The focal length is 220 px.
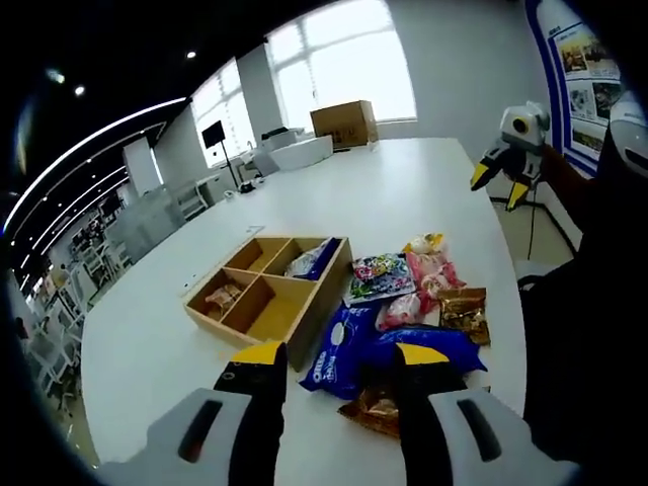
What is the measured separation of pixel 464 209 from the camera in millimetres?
412

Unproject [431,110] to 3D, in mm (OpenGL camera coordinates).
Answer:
(980, 1378, -1688)

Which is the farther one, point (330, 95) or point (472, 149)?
point (330, 95)

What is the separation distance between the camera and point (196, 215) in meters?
2.664

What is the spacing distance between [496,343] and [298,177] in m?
0.983

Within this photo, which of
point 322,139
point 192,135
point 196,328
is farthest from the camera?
point 192,135

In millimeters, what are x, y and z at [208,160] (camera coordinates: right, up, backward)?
(-2594, 1730, -3493)

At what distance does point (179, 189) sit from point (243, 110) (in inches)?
61.94

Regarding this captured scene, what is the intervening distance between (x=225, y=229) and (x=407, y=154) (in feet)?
2.981

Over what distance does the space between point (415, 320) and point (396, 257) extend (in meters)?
0.104

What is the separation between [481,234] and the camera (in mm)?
325

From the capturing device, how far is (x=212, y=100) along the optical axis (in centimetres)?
271.3

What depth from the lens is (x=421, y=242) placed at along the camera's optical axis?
310 millimetres

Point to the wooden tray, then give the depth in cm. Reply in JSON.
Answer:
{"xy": [268, 295], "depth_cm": 29.5}

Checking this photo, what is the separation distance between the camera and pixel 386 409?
134 millimetres

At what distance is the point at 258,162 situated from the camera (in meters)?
1.272

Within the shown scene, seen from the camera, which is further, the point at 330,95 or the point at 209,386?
the point at 330,95

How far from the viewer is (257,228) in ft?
1.823
